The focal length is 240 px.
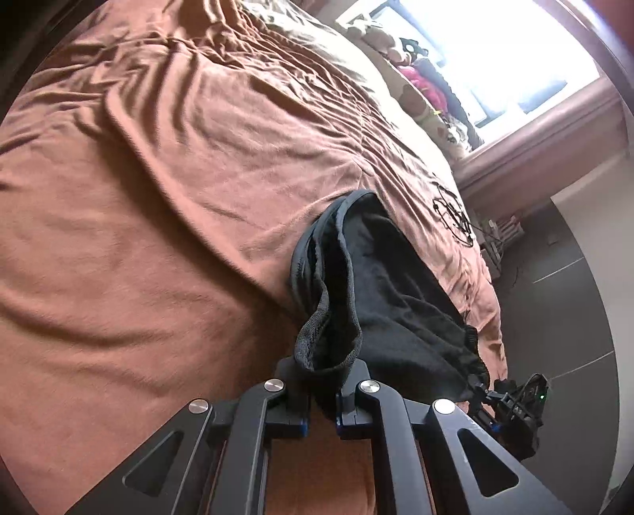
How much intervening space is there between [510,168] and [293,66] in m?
1.533

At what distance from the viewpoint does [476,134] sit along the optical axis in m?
1.260

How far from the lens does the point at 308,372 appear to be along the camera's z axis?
7.7 cm

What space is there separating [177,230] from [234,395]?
5.02 inches

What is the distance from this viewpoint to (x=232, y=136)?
236 mm

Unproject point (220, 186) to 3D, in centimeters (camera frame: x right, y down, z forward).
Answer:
(-9.1, -8.2, 20.5)

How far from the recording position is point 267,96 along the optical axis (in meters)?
0.292

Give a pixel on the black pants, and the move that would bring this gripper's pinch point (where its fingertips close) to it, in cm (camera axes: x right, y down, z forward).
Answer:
(380,285), offset (6.0, -2.4, 10.1)

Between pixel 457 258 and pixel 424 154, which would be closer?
pixel 457 258

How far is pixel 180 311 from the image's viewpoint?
0.473ft

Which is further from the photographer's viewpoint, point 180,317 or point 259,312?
point 259,312

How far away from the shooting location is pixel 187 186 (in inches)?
7.11

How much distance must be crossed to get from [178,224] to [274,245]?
3.48 inches

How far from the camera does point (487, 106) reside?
5.028 ft

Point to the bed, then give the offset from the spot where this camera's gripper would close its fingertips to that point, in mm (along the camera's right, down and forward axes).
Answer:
(158, 197), offset (-128, -97, 28)

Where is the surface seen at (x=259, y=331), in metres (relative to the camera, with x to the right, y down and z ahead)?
(-0.044, 0.043, 0.177)

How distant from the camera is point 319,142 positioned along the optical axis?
0.334 m

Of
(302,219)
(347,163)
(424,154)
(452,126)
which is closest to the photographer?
(302,219)

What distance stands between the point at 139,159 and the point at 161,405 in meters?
0.188
